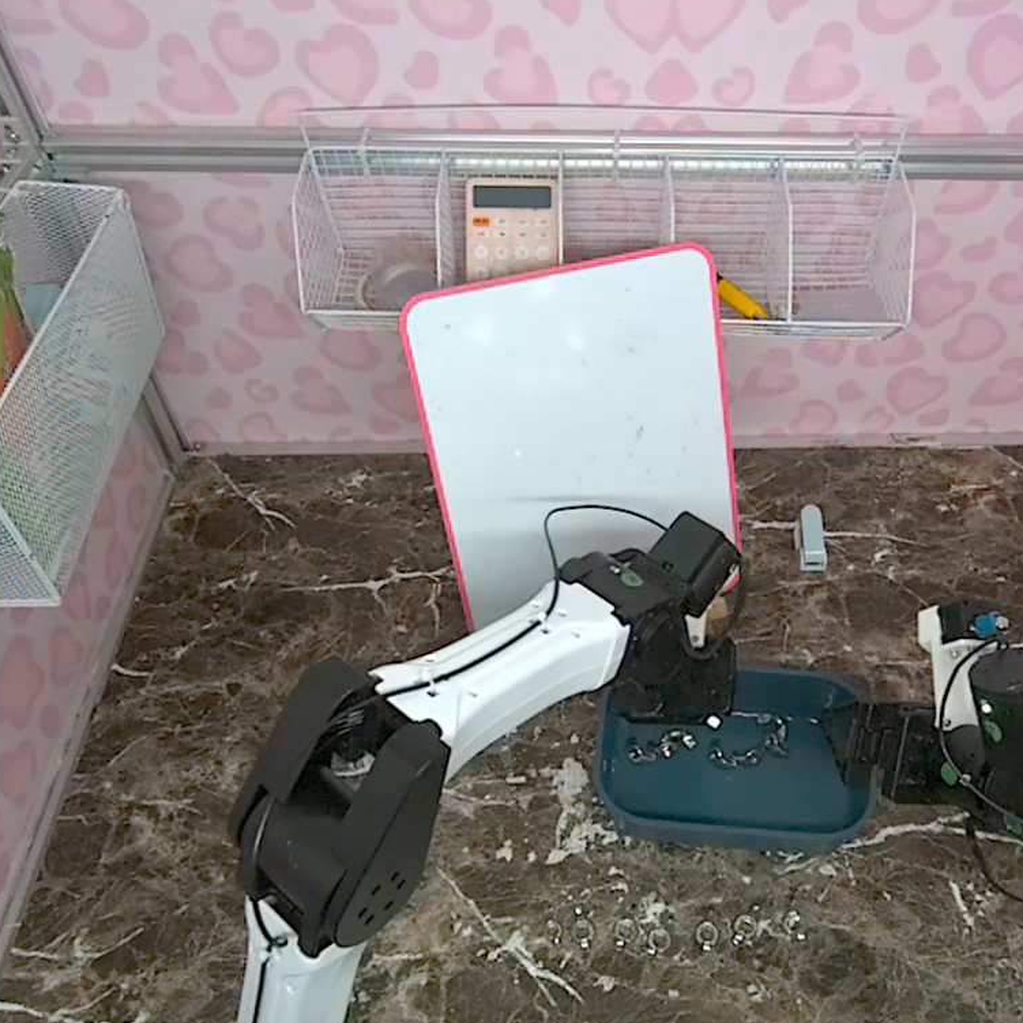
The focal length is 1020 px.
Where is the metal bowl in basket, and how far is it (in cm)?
(394, 284), 94.8 cm
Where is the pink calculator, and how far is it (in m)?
(511, 221), 0.962 m
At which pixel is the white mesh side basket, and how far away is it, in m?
(53, 322), 0.793 m
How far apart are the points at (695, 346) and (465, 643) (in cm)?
42.1
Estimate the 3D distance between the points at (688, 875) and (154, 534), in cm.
74.2
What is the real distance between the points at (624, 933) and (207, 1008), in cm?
34.5
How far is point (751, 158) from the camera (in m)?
0.961
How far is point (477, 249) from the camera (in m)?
0.971
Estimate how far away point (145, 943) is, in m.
0.869
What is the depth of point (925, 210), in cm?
103.7
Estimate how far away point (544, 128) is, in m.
0.972
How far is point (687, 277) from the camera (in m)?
0.899
